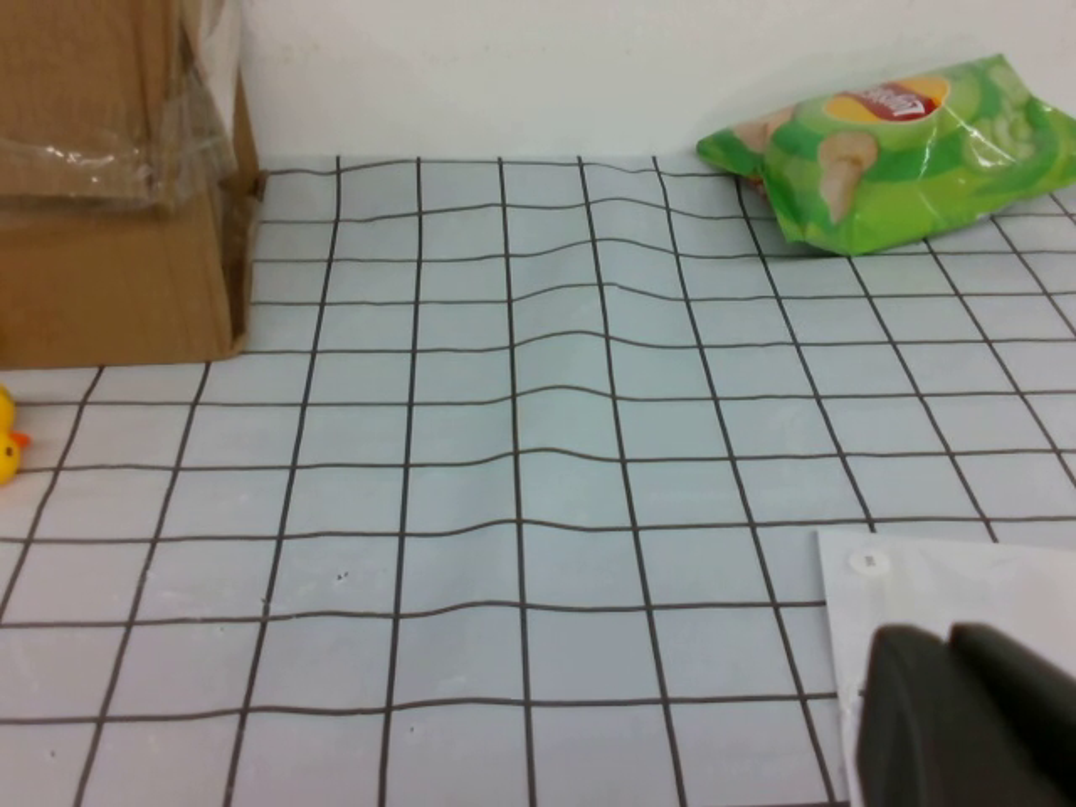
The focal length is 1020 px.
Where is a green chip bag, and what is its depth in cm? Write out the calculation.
Location: (883, 167)
Opposite edges: (874, 87), (912, 239)
Size in the image = sqrt((912 - 874)**2 + (239 - 87)**2) = 157 px
Real size ~ 8.9 cm
Distance from the camera = focal length * real size / size in the image = 1020 * 8.9 / 157 = 57.8 cm
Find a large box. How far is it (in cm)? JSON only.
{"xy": [125, 256], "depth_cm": 45.3}
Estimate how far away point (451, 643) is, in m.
0.396
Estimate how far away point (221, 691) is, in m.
0.378
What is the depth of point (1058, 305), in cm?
58.0
